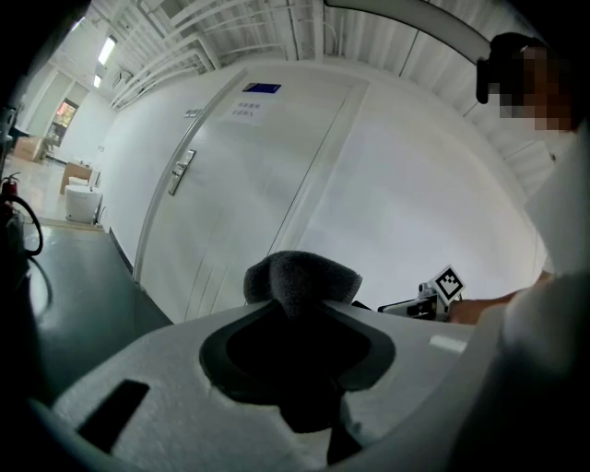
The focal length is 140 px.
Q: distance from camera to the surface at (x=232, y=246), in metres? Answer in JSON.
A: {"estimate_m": 0.657}
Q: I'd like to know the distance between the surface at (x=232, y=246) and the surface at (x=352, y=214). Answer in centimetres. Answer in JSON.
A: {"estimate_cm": 59.2}
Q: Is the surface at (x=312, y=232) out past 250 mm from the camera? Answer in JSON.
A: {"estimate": true}
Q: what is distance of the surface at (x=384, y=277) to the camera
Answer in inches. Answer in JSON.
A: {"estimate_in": 21.6}
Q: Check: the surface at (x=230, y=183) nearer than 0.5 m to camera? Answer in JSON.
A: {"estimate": false}
